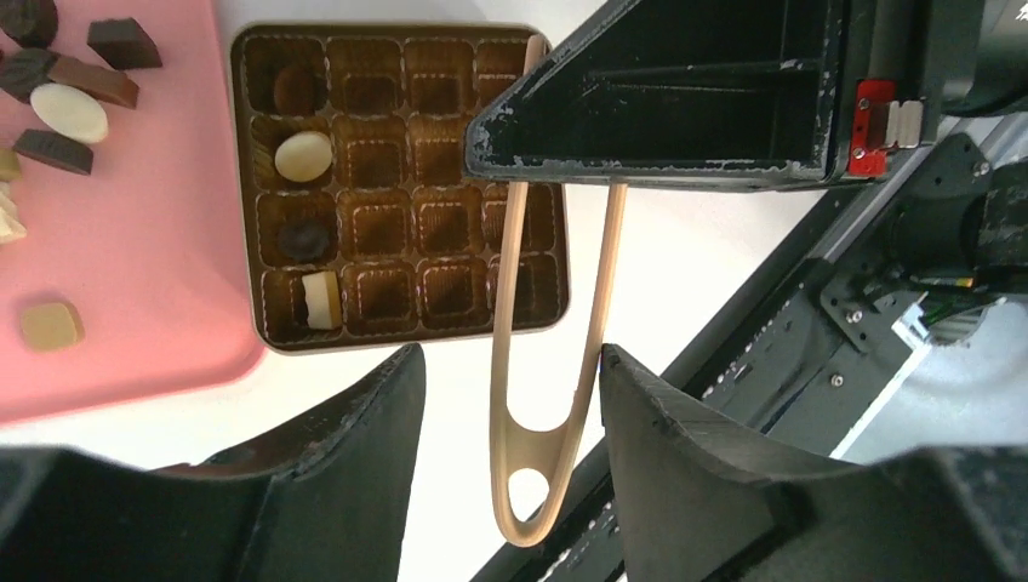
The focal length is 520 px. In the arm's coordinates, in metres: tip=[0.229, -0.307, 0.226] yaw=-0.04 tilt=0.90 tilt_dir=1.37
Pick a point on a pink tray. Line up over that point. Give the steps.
Pink tray: pixel (130, 251)
Spot straight below the gripper: (456, 324)
Gap right in the picture: about -0.196 m
Gap up in the picture: about 0.045 m
Picture right, in the arm's axes = (cos(yaw), sin(yaw)) = (cos(-0.04), sin(-0.04)) = (0.999, -0.040)
Picture up, in the arm's axes = (-sin(yaw), cos(yaw)) = (0.040, 0.999)
Move = gap right * picture right + gap up * picture up = -0.196 * (0.999, -0.040) + 0.045 * (0.040, 0.999) = (-0.194, 0.053) m
Goal = tip + move = (0.229, -0.307) + (-0.194, 0.053) = (0.035, -0.254) m
Distance to move = sqrt((-0.194)^2 + 0.053^2) = 0.201 m
Lined up before the move (within 0.02 m)? 0.201 >= 0.02, so no
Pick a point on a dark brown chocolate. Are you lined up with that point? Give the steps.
Dark brown chocolate: pixel (119, 41)
Spot straight below the gripper: (456, 324)
Gap right in the picture: about -0.187 m
Gap up in the picture: about 0.160 m
Picture right, in the arm's axes = (cos(yaw), sin(yaw)) = (cos(-0.04), sin(-0.04)) = (0.999, -0.040)
Picture up, in the arm's axes = (-sin(yaw), cos(yaw)) = (0.040, 0.999)
Move = gap right * picture right + gap up * picture up = -0.187 * (0.999, -0.040) + 0.160 * (0.040, 0.999) = (-0.180, 0.167) m
Goal = tip + move = (0.229, -0.307) + (-0.180, 0.167) = (0.049, -0.140) m
Distance to move = sqrt((-0.180)^2 + 0.167^2) = 0.246 m
Lined up (within 0.02 m)? 0.246 >= 0.02, so no
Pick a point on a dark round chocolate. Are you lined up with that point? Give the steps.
Dark round chocolate: pixel (304, 239)
Spot straight below the gripper: (456, 324)
Gap right in the picture: about -0.089 m
Gap up in the picture: about 0.051 m
Picture right, in the arm's axes = (cos(yaw), sin(yaw)) = (cos(-0.04), sin(-0.04)) = (0.999, -0.040)
Picture up, in the arm's axes = (-sin(yaw), cos(yaw)) = (0.040, 0.999)
Move = gap right * picture right + gap up * picture up = -0.089 * (0.999, -0.040) + 0.051 * (0.040, 0.999) = (-0.087, 0.055) m
Goal = tip + move = (0.229, -0.307) + (-0.087, 0.055) = (0.142, -0.252) m
Distance to move = sqrt((-0.087)^2 + 0.055^2) = 0.103 m
Lined up (within 0.02 m)? 0.103 >= 0.02, so no
